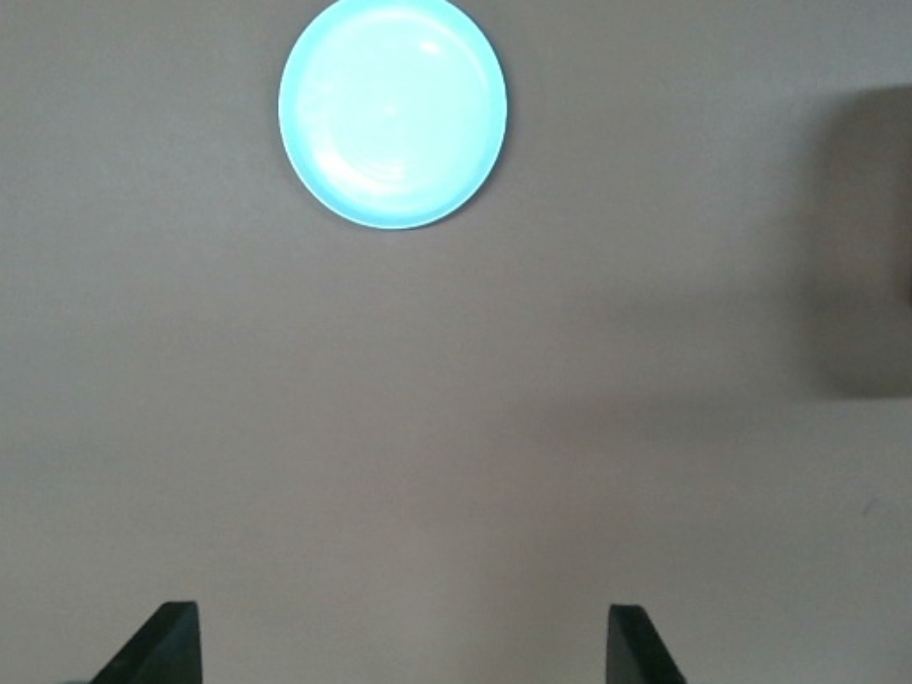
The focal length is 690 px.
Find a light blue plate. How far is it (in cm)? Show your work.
Pixel: (391, 97)
Endpoints: (279, 108), (505, 108)
Apparent size = 505 - 279 = 226 px
True size ≈ 18.4 cm
Depth = focal length × true size / apparent size = 690 × 18.4 / 226 = 56.2 cm
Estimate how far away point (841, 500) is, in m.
0.629
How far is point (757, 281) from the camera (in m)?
0.589
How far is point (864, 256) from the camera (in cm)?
58.1
